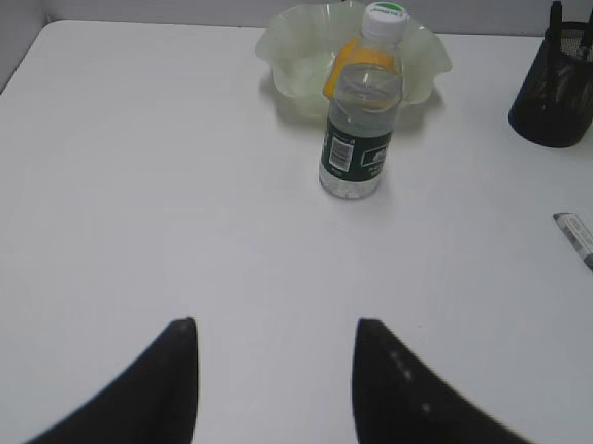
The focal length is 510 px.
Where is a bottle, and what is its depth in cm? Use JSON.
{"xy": [367, 96], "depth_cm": 40.0}
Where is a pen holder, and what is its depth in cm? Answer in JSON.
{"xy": [550, 114], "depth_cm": 51.9}
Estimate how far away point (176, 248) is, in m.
0.434
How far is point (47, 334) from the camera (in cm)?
37.7
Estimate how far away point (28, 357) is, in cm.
36.4
